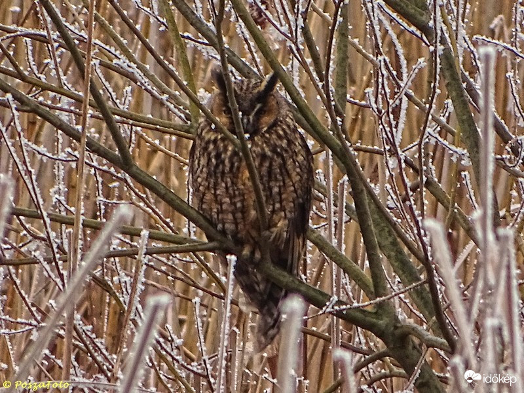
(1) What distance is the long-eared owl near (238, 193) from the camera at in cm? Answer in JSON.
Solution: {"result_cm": 155}
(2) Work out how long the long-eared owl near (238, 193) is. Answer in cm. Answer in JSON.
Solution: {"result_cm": 33}
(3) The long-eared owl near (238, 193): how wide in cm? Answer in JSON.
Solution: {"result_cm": 15}
